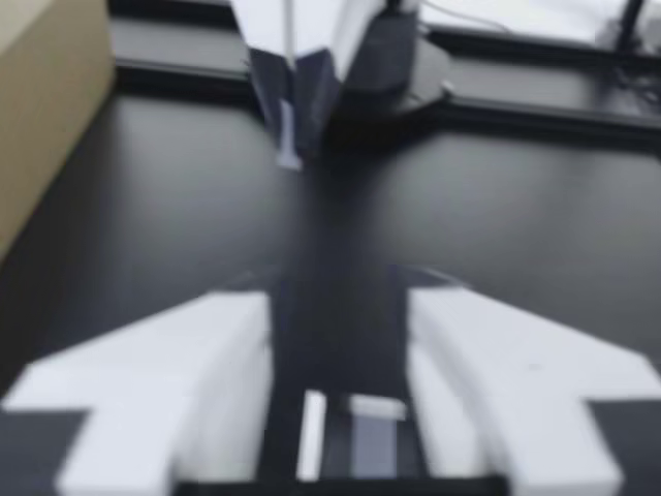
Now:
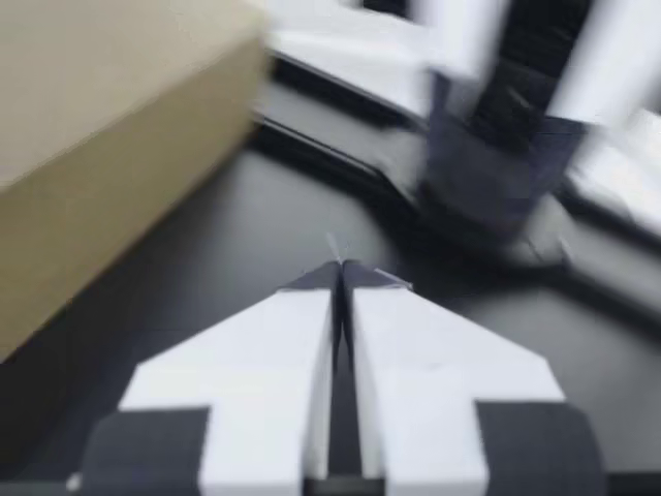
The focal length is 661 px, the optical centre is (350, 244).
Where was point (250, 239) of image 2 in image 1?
[146, 181]
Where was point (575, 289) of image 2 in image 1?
[469, 122]
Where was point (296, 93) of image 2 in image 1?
[153, 25]
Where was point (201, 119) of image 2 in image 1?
[53, 84]
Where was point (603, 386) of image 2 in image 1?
[511, 201]
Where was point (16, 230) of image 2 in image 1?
out of view
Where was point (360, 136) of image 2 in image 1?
[229, 47]
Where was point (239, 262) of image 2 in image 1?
[141, 206]
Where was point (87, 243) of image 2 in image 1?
out of view
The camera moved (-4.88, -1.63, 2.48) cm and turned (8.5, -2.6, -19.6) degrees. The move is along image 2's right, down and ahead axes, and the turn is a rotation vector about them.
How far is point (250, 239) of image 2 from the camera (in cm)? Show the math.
In image 1: (146, 181)
Lens distortion: small
Without the rotation = (146, 181) rotated by (-8.5, 2.6, 19.6) degrees = (195, 219)
Parallax in x = 195 - 250 = -55 px
Pixels from centre = 195 - 350 = -155 px
Depth = (focal length * move right - pixels from centre * move ahead) / parallax = (661 * (-4.88) - (-155) * 2.48) / (-55) = (-3225.68 - (-384.4)) / (-55) = -2841.28 / (-55) = 51.7 cm
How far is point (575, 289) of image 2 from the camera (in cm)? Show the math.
In image 1: (469, 122)
Lens distortion: small
Without the rotation = (469, 122) rotated by (-8.5, 2.6, 19.6) degrees = (516, 271)
Parallax in x = 516 - 575 = -59 px
Pixels from centre = 516 - 350 = 166 px
Depth = (focal length * move right - pixels from centre * move ahead) / parallax = (661 * (-4.88) - 166 * 2.48) / (-59) = (-3225.68 - 411.68) / (-59) = -3637.36 / (-59) = 61.7 cm
